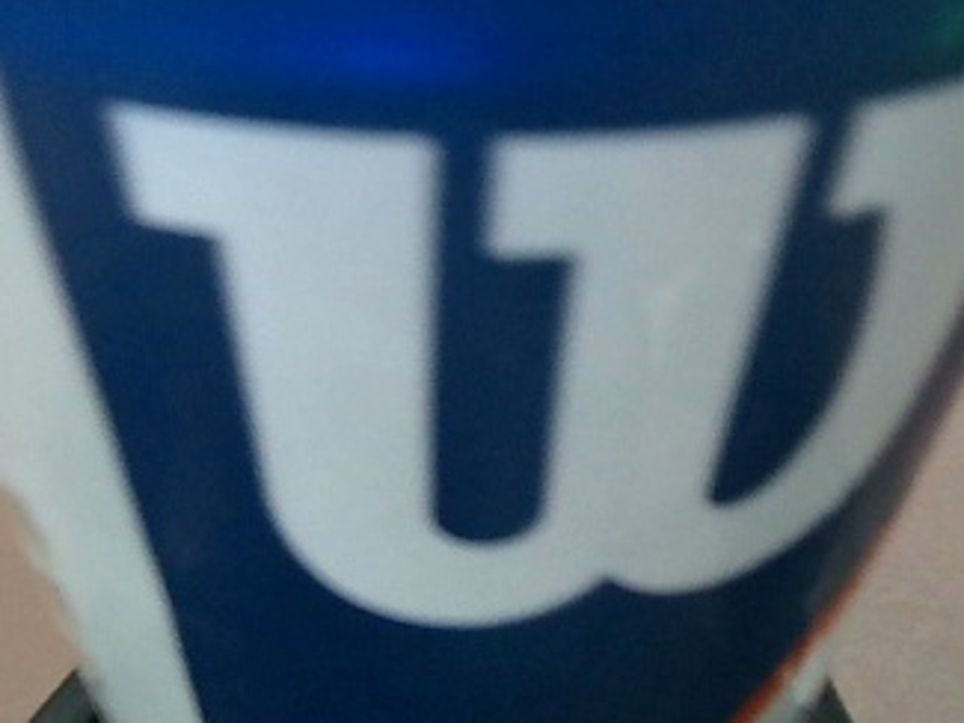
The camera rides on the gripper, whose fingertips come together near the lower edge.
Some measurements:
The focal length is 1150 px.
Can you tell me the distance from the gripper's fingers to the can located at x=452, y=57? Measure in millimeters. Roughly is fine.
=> 121mm in a straight line.
